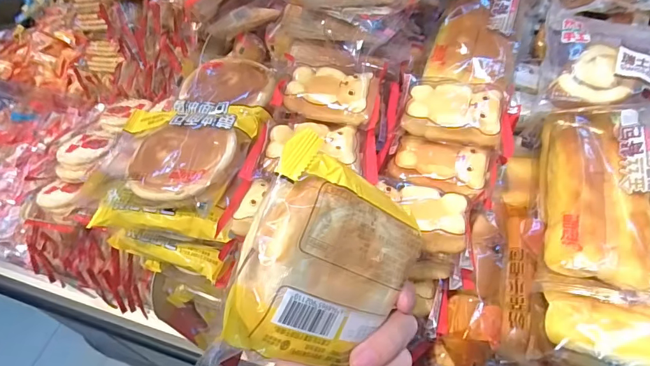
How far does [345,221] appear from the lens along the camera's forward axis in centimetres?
21.1

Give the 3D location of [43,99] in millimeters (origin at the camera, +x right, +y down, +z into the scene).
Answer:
(-507, -151, 756)

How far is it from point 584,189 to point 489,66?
13.4 centimetres

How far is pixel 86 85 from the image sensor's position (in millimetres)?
682

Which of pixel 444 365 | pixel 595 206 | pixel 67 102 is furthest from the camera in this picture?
pixel 67 102

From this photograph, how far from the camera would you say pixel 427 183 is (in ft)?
1.166

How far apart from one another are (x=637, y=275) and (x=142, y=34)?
0.598m

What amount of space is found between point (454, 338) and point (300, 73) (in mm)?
264

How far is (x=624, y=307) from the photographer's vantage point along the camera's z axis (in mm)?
311

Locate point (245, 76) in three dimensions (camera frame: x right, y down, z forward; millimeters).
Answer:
(-86, -115, 455)

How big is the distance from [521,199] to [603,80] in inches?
5.34

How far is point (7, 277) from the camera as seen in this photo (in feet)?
2.993

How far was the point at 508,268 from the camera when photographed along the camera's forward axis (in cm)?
36.9

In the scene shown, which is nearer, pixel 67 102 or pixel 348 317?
pixel 348 317

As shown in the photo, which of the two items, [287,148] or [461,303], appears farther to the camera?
[461,303]

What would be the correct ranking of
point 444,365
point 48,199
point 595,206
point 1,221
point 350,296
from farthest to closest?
point 1,221, point 48,199, point 444,365, point 595,206, point 350,296

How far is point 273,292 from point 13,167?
73.1 centimetres

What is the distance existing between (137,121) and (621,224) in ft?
1.442

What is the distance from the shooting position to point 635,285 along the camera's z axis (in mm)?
312

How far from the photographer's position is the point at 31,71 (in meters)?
0.738

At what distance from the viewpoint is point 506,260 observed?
1.229 ft

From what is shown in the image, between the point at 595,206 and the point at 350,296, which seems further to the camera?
the point at 595,206

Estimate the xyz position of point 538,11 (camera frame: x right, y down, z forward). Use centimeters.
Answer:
(23.2, -18.6, 45.6)
